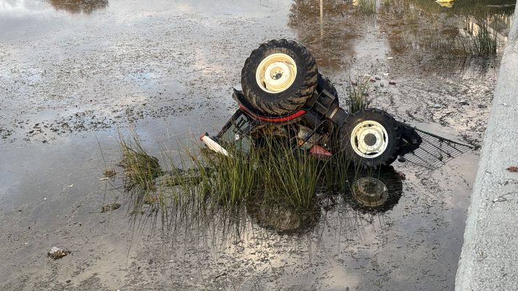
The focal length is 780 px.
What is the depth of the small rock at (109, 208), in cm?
591.0
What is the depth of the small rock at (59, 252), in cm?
525.4
